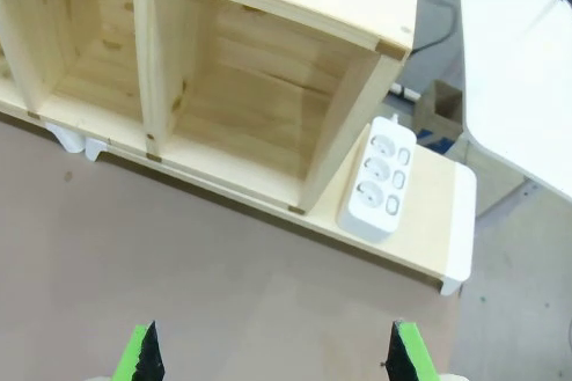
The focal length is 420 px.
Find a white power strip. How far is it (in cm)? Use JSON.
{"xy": [372, 207], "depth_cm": 50.2}
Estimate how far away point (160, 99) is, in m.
0.420
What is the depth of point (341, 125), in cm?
37.5
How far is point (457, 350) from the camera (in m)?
1.476
